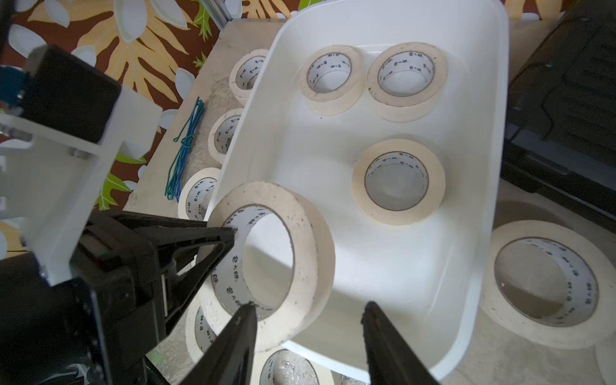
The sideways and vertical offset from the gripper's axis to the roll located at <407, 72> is 17.1 cm right and 9.3 cm up.
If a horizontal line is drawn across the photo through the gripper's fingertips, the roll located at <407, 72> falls above it.
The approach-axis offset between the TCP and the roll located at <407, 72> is 35.7 cm.
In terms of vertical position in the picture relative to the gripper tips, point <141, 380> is further down.
